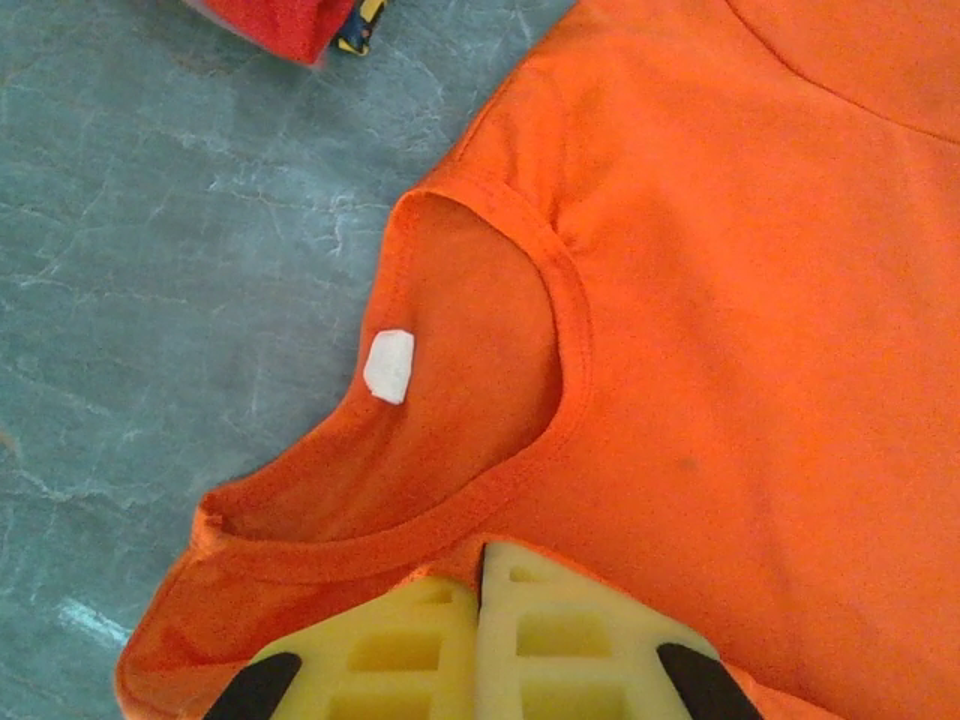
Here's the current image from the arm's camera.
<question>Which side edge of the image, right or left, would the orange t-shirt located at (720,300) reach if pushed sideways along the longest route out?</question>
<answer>left</answer>
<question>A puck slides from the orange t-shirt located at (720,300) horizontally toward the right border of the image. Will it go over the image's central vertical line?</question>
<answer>no</answer>
